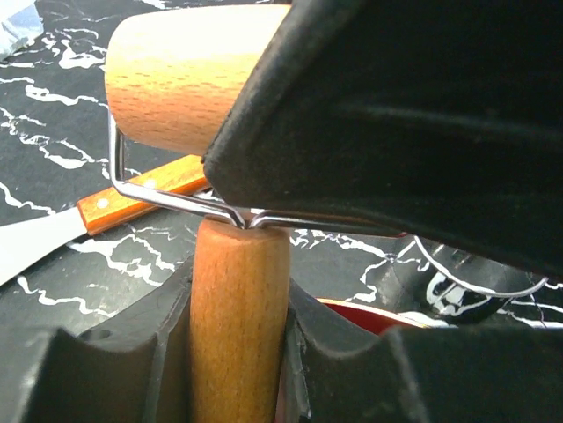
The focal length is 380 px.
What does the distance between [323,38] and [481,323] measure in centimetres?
21.8

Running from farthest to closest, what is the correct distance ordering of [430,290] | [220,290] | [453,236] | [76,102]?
[76,102]
[430,290]
[220,290]
[453,236]

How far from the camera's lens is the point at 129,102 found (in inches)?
2.73

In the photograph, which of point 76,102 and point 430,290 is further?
point 76,102

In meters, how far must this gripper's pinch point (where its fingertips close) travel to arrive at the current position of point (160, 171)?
0.116

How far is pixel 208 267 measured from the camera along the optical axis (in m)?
0.082

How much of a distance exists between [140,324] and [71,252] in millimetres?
167

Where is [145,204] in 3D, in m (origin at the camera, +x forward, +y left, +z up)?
(0.226, 0.084, 0.004)

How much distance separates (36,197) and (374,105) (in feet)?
0.833

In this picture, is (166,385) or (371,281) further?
(371,281)

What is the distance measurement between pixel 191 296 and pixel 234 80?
0.055 metres

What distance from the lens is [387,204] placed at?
0.061 meters

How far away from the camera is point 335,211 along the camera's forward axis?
6.2 centimetres

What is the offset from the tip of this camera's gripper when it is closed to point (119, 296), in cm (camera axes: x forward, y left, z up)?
(5.3, 7.0, -2.8)

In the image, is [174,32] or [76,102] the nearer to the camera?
[174,32]

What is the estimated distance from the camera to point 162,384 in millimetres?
62

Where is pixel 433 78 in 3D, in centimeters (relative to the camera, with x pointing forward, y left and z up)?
(4.3, -1.6, 1.4)

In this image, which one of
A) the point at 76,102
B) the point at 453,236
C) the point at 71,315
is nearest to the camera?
the point at 453,236

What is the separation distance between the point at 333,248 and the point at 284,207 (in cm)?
17.2

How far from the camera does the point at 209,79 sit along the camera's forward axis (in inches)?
2.58

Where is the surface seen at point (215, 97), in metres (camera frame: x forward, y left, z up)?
(0.065, 0.012, 0.020)

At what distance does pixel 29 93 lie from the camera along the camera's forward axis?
0.295 metres

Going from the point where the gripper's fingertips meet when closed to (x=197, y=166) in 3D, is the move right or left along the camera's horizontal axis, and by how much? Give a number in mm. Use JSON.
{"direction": "left", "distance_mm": 36}

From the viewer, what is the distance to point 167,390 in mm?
67

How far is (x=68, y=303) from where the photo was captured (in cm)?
19.4

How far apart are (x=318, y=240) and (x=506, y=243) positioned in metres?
0.181

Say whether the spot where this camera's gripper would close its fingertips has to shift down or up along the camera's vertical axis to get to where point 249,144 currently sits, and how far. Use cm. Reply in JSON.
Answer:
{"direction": "up", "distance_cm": 2.9}
